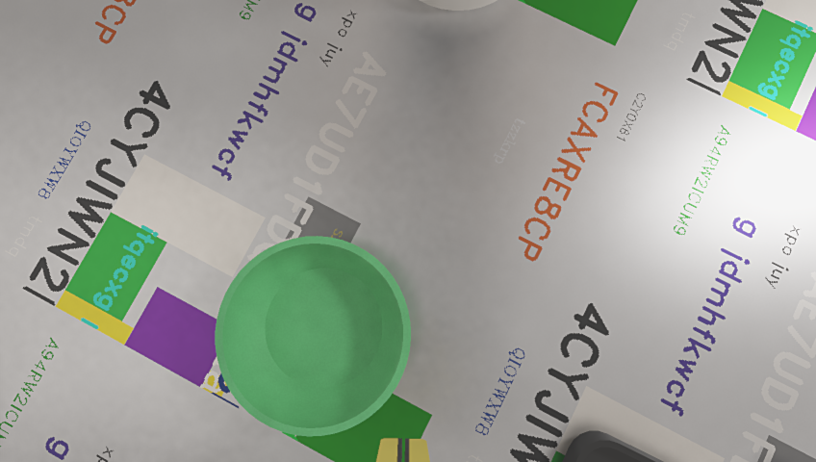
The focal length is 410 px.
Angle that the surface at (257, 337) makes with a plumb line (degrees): 42 deg
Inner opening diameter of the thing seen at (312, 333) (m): 0.09 m
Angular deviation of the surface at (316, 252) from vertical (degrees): 28 deg
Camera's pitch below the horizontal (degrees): 85 deg
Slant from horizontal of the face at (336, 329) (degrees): 0 deg
